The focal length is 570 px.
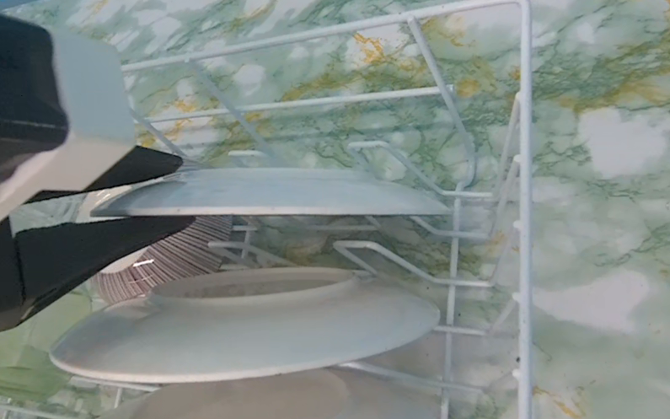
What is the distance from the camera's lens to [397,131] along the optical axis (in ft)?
1.26

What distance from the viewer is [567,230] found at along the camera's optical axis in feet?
1.02

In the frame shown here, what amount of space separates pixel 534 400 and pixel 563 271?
0.213 ft

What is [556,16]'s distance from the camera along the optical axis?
0.35m

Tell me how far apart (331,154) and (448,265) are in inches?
4.68

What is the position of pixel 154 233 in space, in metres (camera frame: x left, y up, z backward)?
(0.074, -0.008, -0.243)

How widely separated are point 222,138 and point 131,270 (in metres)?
0.14

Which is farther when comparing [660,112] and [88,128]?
[660,112]

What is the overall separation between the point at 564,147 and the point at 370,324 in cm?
17.3

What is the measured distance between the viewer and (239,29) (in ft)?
1.62

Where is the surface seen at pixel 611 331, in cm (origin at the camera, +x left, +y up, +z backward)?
(-14.1, -5.7, -28.4)

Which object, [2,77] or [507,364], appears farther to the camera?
[507,364]

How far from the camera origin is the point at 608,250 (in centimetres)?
29.6

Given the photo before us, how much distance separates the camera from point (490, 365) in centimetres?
31.0

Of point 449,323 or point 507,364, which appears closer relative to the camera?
point 507,364

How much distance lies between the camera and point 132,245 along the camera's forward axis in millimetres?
233

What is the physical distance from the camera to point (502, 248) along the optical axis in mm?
325

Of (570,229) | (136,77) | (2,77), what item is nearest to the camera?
(2,77)

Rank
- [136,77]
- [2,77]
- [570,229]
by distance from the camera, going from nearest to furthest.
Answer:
1. [2,77]
2. [570,229]
3. [136,77]

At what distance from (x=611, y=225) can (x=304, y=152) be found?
213 mm

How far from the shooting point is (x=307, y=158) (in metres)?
0.42

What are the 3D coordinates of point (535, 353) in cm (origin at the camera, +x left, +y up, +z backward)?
(-10.7, -7.0, -30.0)

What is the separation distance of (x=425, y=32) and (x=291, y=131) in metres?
0.12
